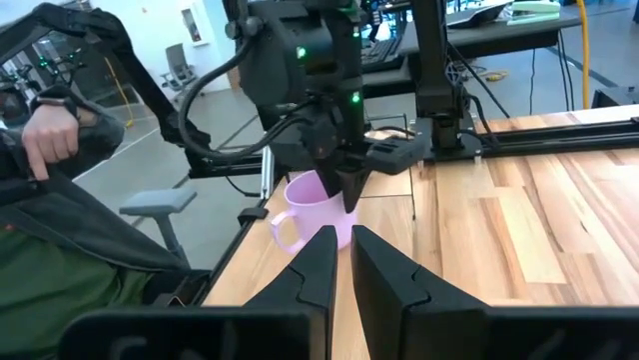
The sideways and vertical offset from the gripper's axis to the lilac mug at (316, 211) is 1.2 cm to the left and 11.7 cm down.
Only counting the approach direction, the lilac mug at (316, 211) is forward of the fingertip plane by 26.4 cm.
